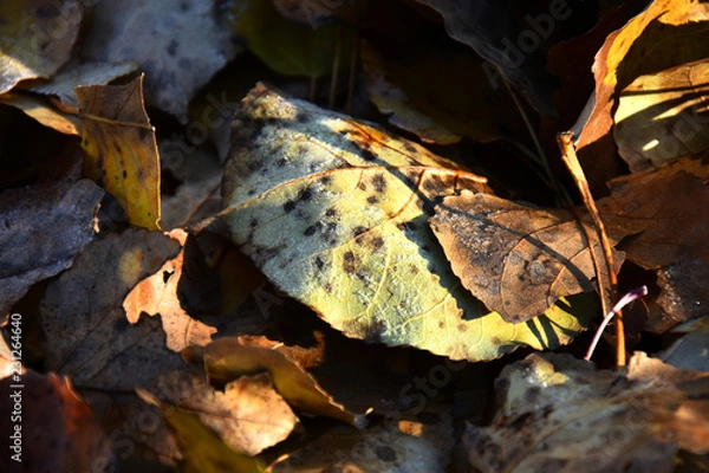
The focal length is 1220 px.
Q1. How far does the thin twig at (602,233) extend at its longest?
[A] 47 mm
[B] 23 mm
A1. [A]

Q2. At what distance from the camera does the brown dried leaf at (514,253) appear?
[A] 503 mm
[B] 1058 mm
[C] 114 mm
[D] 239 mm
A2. [D]

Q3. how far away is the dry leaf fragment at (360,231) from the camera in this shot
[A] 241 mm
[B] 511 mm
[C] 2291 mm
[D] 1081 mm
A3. [A]

